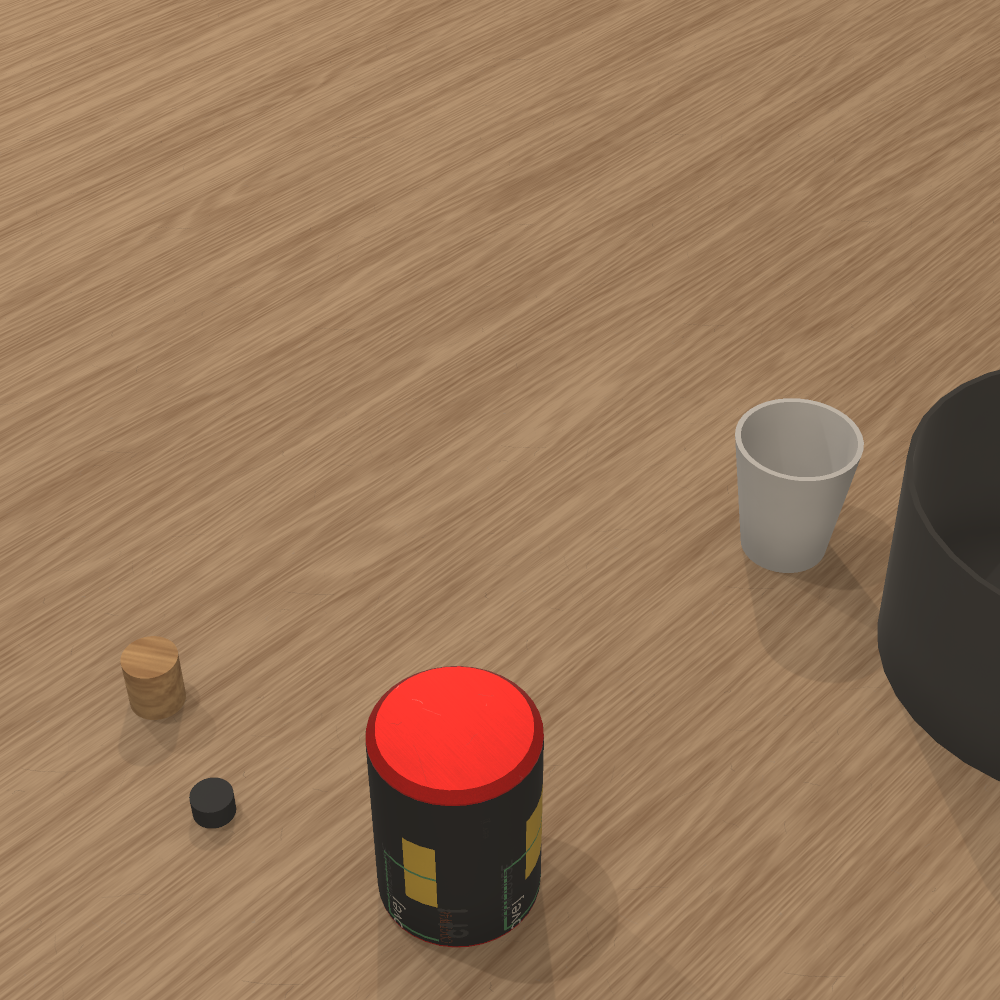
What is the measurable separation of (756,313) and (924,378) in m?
0.118

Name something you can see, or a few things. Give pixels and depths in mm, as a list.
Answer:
- cap [212, 803]: 792 mm
- cup [786, 504]: 878 mm

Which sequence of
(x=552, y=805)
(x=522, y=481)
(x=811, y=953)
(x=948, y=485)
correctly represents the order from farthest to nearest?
(x=522, y=481) → (x=948, y=485) → (x=552, y=805) → (x=811, y=953)

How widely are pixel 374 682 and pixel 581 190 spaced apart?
1.570ft

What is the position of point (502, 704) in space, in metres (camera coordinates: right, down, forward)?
(0.001, 0.086, 0.709)

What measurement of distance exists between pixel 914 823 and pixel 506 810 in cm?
22.3

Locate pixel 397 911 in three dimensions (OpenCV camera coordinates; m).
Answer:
(-0.045, 0.181, 0.746)

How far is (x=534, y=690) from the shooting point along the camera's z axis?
2.821ft

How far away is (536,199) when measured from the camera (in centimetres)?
119.6

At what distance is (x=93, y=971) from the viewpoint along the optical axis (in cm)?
74.1

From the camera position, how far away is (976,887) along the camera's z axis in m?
0.772

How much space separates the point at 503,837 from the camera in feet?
2.298

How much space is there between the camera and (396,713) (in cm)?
70.6

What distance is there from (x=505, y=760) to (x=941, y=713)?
25.0cm

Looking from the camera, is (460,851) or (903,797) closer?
(460,851)

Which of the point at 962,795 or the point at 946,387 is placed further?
the point at 946,387

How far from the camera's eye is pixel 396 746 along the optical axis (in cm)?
69.3

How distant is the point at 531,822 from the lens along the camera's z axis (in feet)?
2.343
